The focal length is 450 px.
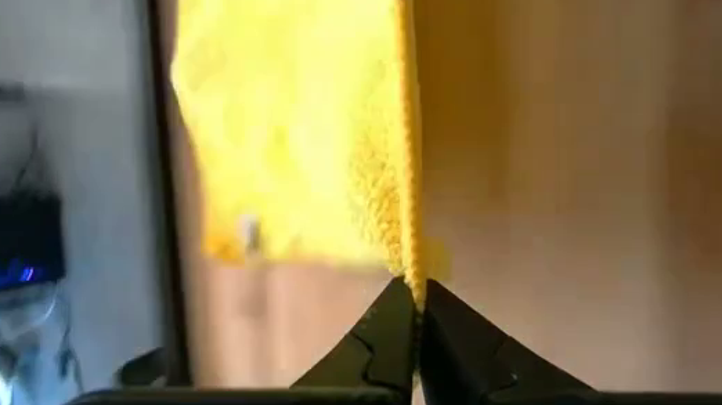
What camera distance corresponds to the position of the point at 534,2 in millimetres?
196

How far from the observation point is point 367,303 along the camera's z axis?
256 millimetres

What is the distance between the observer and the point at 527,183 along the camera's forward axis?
20.5 centimetres

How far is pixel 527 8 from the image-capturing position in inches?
7.79

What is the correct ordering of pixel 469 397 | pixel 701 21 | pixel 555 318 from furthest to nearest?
pixel 555 318, pixel 701 21, pixel 469 397

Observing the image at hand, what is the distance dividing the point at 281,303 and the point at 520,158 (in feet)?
0.582

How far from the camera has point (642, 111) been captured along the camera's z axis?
176mm

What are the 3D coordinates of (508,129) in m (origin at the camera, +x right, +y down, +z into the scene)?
(0.069, -0.034, 0.207)

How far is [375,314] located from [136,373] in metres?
0.330

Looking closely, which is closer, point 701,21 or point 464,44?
point 701,21

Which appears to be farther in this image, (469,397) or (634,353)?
(634,353)

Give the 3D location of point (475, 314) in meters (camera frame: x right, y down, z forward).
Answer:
(0.022, 0.021, 0.083)

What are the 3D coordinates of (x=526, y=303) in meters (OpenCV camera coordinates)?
(0.080, 0.049, 0.210)

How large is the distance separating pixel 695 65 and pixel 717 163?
0.125ft

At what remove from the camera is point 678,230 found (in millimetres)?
172

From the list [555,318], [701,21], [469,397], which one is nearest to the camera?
[469,397]

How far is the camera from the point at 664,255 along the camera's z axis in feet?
0.576

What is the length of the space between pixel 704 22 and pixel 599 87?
0.040m

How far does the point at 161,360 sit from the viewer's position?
33.9cm

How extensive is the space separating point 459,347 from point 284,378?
0.831 ft

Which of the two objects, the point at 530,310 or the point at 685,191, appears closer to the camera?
the point at 685,191

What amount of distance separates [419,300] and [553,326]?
142mm

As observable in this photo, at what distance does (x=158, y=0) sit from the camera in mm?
330
